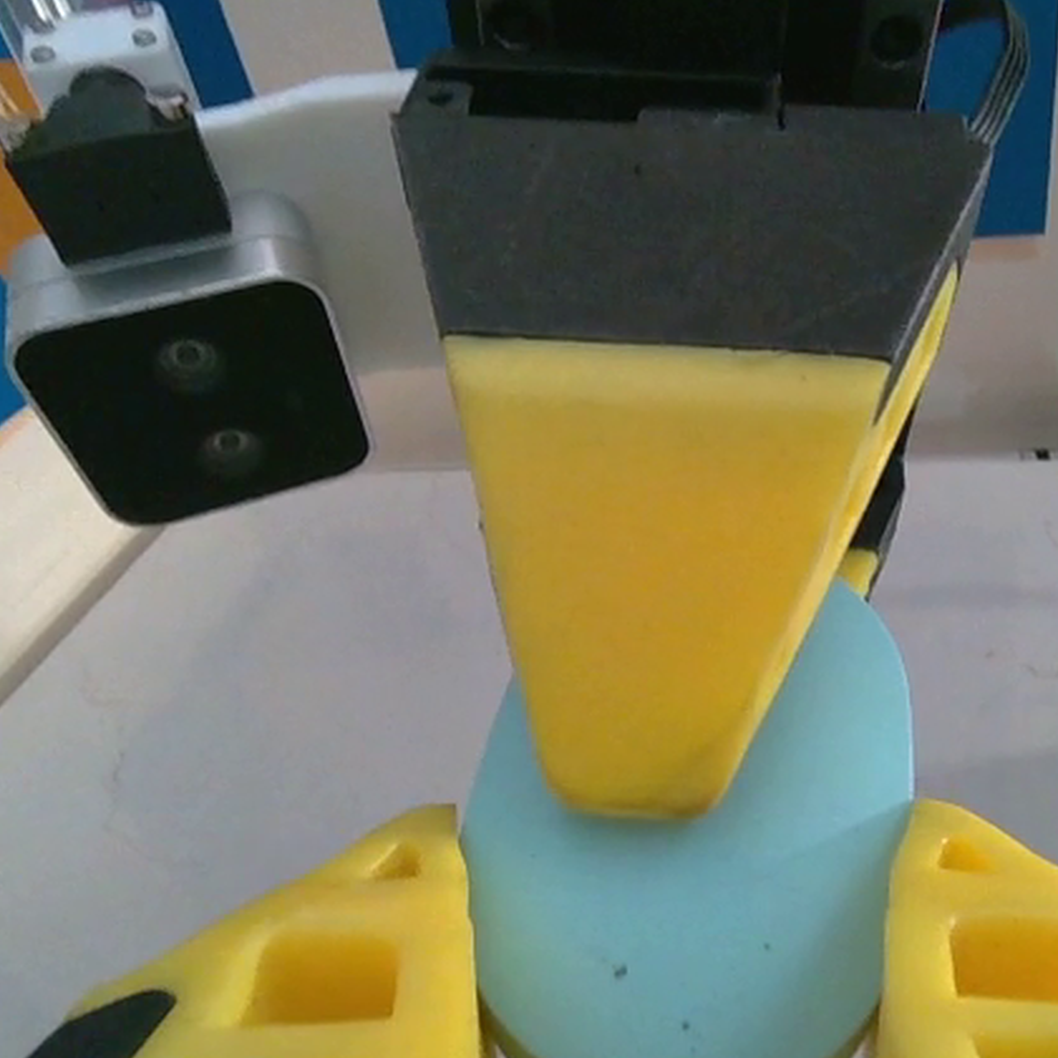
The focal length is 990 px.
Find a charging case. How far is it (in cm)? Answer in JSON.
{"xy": [693, 950], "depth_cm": 7.7}
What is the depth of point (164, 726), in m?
0.575
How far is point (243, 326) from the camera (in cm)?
13.9
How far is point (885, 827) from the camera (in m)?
0.084
